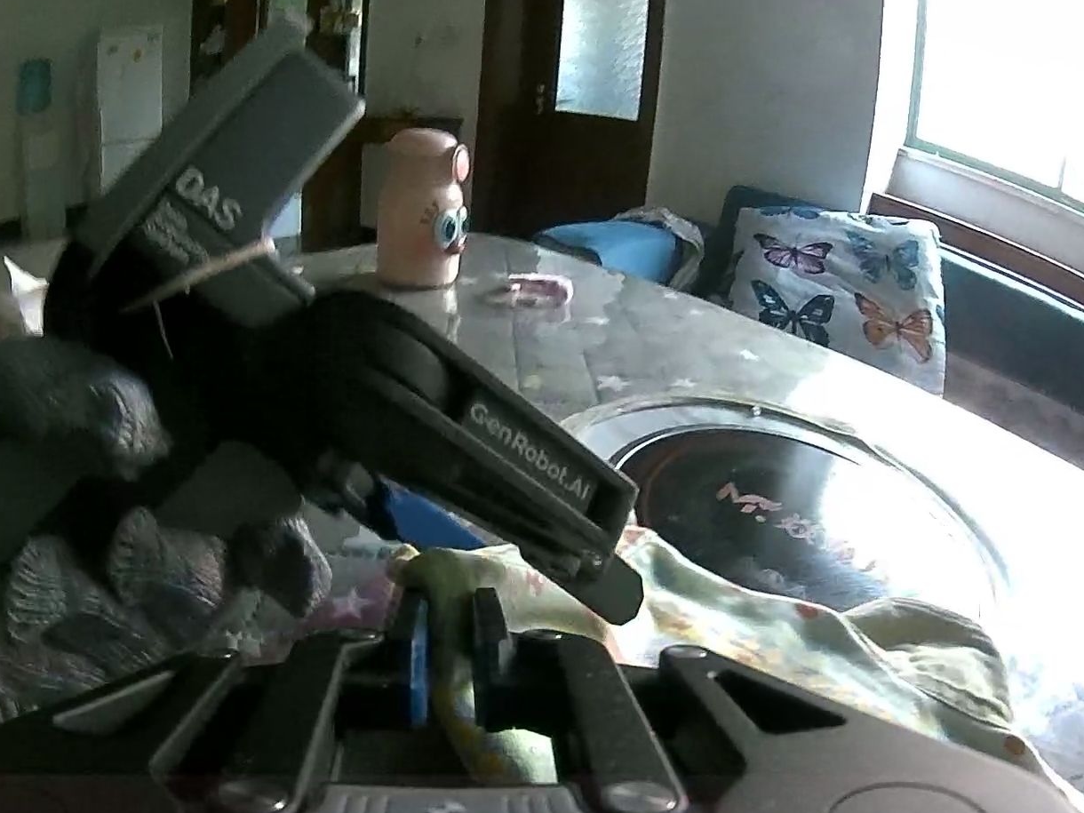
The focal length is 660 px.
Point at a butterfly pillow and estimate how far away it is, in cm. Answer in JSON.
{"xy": [838, 283], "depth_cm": 144.6}
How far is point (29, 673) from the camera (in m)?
0.123
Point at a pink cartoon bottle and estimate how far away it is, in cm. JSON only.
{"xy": [425, 212], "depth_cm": 60.9}
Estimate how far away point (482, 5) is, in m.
2.438
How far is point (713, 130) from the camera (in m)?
1.932
